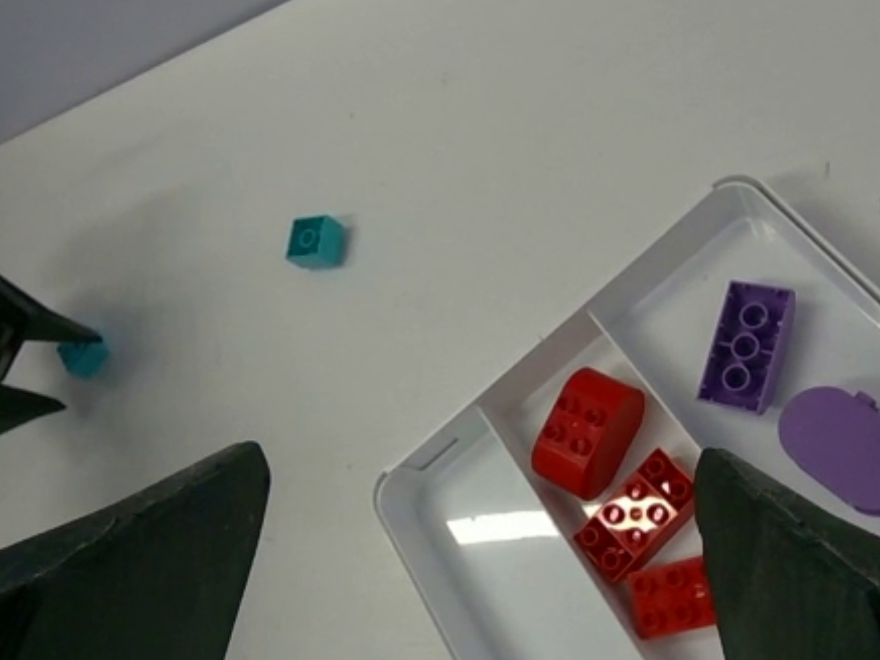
If someone named the wrong side of the purple brick at pixel [752, 341] for the small teal cube at pixel [317, 246] from the camera's view, which side would the error say: left or right?
(A) left (B) right
B
Two claims: the small teal cube at pixel [317, 246] is to the left of the purple brick at pixel [752, 341], or the small teal cube at pixel [317, 246] is to the right of the purple brick at pixel [752, 341], from the camera's view. Which direction appears in the true claim: left or right?
(A) left (B) right
A
